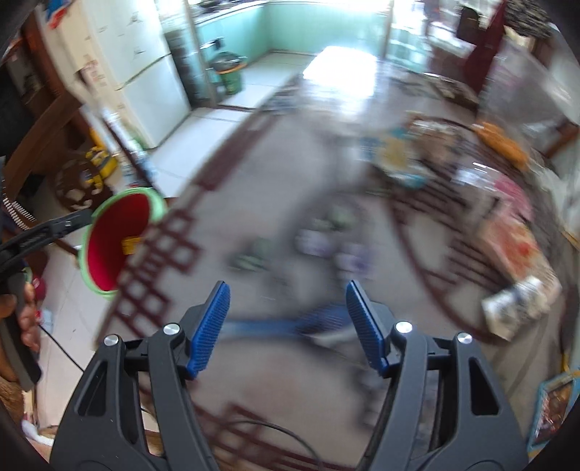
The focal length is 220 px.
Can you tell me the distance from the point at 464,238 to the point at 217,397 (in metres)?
0.349

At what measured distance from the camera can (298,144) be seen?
1.011 feet

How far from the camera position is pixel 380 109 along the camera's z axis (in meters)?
0.348

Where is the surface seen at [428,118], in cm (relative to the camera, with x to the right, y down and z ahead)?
(27.8, -21.7, 34.2)

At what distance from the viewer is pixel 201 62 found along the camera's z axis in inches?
48.19

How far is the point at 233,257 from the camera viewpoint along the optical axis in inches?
9.29

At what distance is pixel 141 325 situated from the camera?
0.199 meters

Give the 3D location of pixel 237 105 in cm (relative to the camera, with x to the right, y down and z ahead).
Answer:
(-41.7, -99.5, 159.2)

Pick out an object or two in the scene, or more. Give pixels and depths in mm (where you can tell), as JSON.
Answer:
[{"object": "bin", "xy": [108, 236], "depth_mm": 412}, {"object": "patterned table", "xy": [275, 188], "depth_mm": 273}, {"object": "silvery packet", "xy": [518, 308]}]

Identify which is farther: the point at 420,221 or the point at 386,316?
the point at 420,221

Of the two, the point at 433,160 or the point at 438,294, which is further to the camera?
the point at 433,160

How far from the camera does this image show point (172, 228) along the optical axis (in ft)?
0.840

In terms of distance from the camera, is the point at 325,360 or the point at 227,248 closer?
the point at 325,360

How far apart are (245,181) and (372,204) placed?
0.163m

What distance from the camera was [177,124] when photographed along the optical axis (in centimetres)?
152.8

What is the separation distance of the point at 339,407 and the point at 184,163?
1506 mm

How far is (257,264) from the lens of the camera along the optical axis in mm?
231

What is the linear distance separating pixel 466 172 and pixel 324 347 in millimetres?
290
